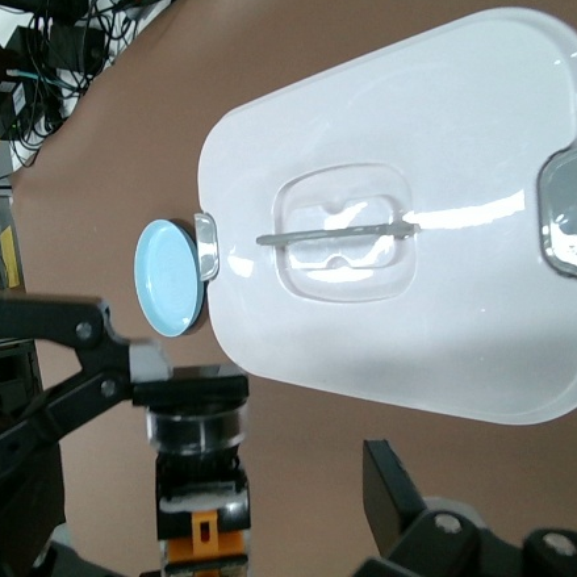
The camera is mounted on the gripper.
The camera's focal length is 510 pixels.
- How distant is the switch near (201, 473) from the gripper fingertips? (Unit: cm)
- about 0.9 centimeters
